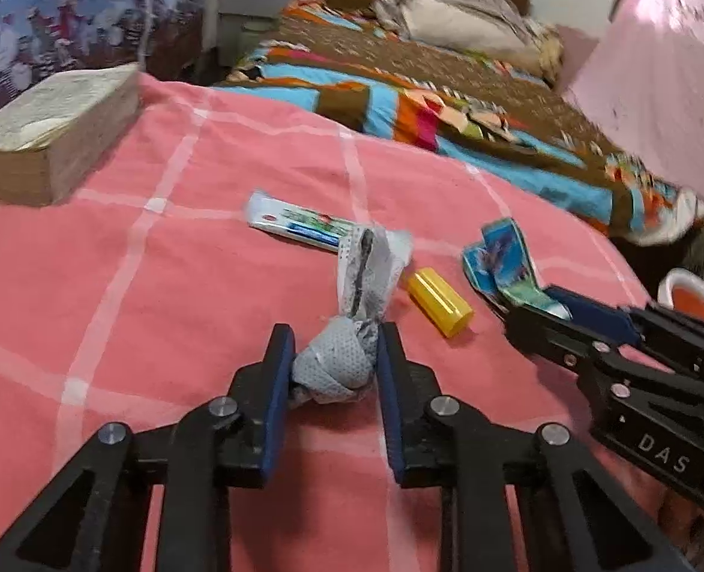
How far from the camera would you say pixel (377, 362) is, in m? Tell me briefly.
Pixel (377, 362) appears at a camera distance of 0.107 m.
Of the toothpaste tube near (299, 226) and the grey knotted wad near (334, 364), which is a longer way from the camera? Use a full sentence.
From the camera's viewpoint, the farther of the toothpaste tube near (299, 226) and the grey knotted wad near (334, 364) is the toothpaste tube.
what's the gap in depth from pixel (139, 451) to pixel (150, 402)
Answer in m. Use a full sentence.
The depth gap between pixel (139, 451) and the farther pixel (150, 402) is 0.035 m.
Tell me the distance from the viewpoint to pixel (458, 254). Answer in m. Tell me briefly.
The camera sees pixel (458, 254) at a depth of 0.188 m.
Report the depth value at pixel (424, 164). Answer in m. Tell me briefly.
Measured from the camera, pixel (424, 164) is 0.239 m away.
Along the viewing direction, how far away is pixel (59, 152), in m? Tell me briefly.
The range from the camera to pixel (59, 152) is 0.135 m.
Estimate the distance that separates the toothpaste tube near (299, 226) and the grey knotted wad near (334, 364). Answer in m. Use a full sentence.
As the crow flies, the toothpaste tube near (299, 226) to the grey knotted wad near (334, 364) is 0.081 m.
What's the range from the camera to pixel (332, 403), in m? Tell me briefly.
Along the camera's viewing axis, pixel (332, 403) is 0.119 m out.
